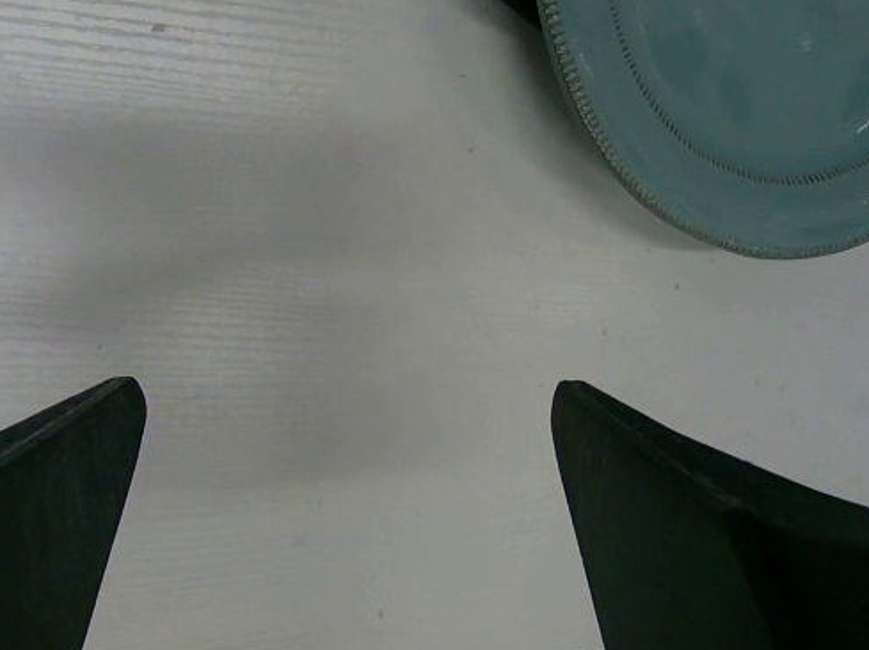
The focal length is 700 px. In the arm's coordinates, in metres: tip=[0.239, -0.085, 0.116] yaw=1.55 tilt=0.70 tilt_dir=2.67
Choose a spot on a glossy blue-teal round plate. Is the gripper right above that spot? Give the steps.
Glossy blue-teal round plate: at (745, 27)
Going straight down, the gripper lands at: (255, 290)
Offset right in the picture ≈ 0.178 m
Offset up in the picture ≈ 0.092 m
Picture right, in the arm's axes = (cos(yaw), sin(yaw)) = (cos(1.55), sin(1.55)) = (0.021, 1.000)
Picture up, in the arm's axes = (-sin(yaw), cos(yaw)) = (-1.000, 0.021)
Move = offset right × picture right + offset up × picture up = 0.178 × (0.021, 1.000) + 0.092 × (-1.000, 0.021) = (-0.088, 0.180) m
New position = tip + move = (0.239, -0.085) + (-0.088, 0.180) = (0.151, 0.095) m
Distance to move = √((-0.088)² + 0.180²) = 0.200 m
Lined up (within 0.02 m)? 0.200 ≥ 0.02, so no
